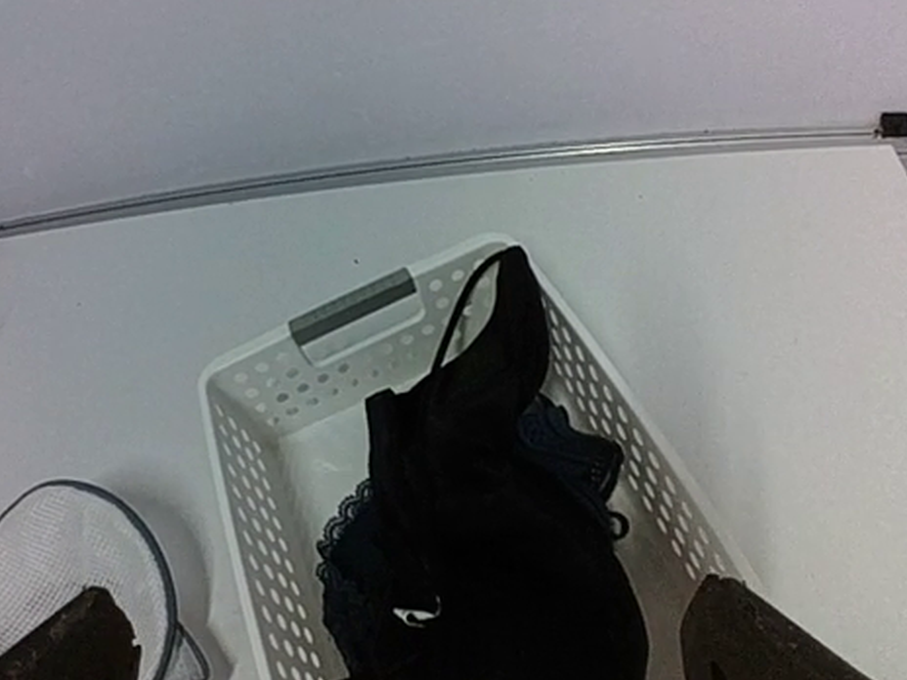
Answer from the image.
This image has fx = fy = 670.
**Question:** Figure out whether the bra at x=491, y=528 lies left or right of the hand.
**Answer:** Right

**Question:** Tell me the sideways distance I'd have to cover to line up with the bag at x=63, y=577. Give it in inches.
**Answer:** Left 8.8 inches

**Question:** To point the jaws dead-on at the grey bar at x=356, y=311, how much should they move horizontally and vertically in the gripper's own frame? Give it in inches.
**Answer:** Left 1.2 inches / down 3.8 inches

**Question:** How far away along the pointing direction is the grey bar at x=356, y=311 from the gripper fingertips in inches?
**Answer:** 11.5 inches

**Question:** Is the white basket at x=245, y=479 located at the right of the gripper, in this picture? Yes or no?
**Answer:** No

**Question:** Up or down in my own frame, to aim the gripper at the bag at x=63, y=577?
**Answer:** Down

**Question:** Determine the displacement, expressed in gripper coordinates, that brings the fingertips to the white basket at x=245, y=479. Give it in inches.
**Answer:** Left 3.7 inches / down 6.6 inches / forward 8.6 inches

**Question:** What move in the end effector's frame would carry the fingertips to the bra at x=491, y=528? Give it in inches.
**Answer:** Right 1.4 inches / down 5.1 inches / forward 5.8 inches

